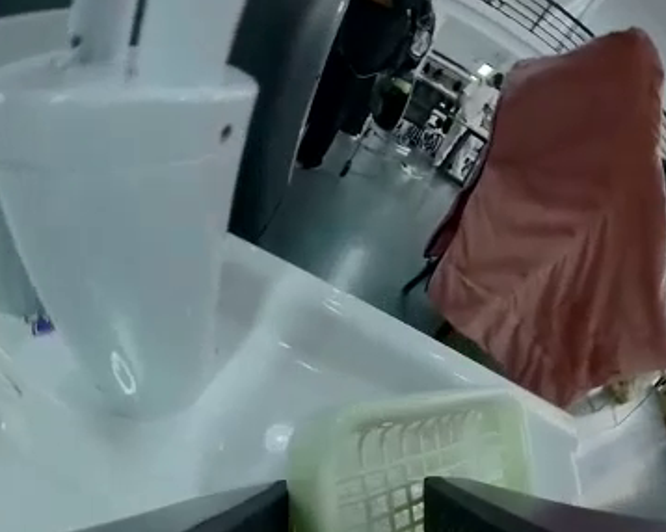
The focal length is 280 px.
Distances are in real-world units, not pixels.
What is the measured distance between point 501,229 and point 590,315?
0.24 m

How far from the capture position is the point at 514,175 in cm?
52.0

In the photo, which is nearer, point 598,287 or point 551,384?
point 598,287

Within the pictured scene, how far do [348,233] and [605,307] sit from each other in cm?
111.9

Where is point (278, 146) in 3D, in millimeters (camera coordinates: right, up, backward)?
(-93, 206, -486)

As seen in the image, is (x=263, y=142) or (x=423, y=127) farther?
(x=423, y=127)

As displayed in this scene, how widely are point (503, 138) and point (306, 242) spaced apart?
823 millimetres

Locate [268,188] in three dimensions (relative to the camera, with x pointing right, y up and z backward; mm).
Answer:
(-113, 139, -512)

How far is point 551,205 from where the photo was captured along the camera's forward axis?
42.4 cm

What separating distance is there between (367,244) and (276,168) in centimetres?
91.4

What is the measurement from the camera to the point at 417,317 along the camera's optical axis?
1.12m

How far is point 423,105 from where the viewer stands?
3971 mm

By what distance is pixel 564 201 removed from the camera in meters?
0.40

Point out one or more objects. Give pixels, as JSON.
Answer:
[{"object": "faucet", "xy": [127, 188]}]

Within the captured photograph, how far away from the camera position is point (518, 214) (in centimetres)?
49.6

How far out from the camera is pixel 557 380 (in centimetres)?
52.8

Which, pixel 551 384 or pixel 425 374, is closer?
pixel 425 374

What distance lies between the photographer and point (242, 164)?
41.8cm
